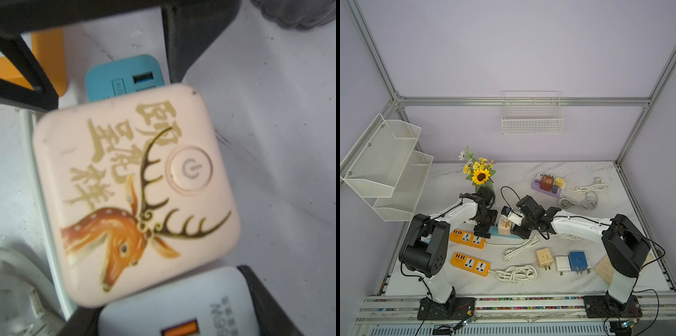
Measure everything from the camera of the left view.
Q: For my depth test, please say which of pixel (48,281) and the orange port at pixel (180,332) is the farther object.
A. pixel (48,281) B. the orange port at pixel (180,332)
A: A
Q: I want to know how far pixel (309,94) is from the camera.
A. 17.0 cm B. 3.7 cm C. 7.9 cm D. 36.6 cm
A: A
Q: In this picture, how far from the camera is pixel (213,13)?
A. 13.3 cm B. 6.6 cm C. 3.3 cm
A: B
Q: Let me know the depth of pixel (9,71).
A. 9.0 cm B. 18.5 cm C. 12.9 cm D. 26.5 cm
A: C
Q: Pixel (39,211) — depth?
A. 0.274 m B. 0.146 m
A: B
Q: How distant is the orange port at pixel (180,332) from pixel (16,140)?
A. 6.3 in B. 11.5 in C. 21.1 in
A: A
